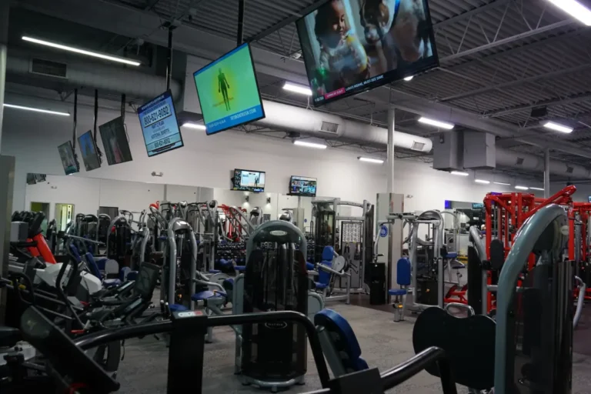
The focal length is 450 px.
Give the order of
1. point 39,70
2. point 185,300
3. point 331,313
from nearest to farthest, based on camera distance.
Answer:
1. point 331,313
2. point 185,300
3. point 39,70

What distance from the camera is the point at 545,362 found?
208 cm

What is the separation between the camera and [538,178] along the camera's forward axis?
25.9 m

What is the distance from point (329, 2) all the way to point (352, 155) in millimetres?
13625

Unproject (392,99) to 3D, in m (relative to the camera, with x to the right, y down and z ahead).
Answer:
(2.46, -2.46, 11.29)

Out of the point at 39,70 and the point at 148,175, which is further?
the point at 148,175

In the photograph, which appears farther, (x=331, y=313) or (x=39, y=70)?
(x=39, y=70)

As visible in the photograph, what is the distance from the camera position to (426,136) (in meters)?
17.1

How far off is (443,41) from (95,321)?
7296mm

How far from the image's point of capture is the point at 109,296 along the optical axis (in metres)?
5.34

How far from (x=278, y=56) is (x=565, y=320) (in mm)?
7527

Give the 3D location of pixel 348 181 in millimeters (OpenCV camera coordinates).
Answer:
(2106, -630, 17859)

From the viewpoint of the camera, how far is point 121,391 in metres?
4.21

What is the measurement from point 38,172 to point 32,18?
4.24m

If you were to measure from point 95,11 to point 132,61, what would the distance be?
895mm

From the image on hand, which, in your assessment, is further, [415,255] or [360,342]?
[415,255]

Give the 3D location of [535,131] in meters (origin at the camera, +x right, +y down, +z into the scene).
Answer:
(8.11, -2.19, 15.08)

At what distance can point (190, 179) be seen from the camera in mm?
13891

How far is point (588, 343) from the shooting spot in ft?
21.1

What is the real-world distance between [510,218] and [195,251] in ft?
17.2

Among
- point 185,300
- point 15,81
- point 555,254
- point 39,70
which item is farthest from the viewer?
point 15,81

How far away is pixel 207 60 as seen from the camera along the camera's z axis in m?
9.27

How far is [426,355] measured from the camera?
61.9 inches
